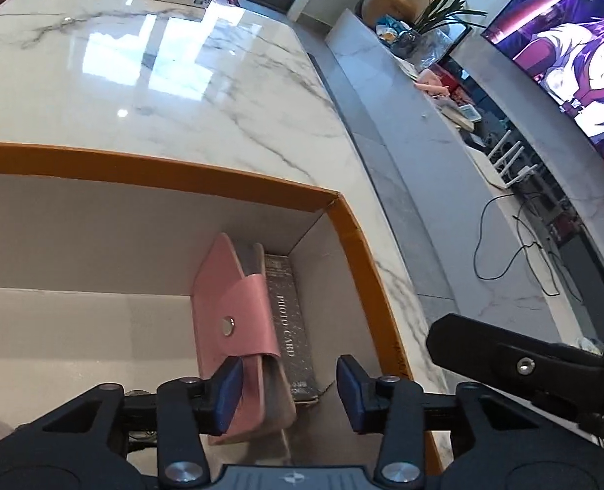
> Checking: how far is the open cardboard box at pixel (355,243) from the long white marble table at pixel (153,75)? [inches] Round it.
14 in
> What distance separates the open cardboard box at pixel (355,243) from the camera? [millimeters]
183 mm
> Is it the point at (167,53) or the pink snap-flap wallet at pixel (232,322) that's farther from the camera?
the point at (167,53)
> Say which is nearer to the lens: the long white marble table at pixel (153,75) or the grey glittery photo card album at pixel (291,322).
the grey glittery photo card album
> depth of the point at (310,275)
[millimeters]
207 mm
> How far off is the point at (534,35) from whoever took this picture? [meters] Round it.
1.10 m
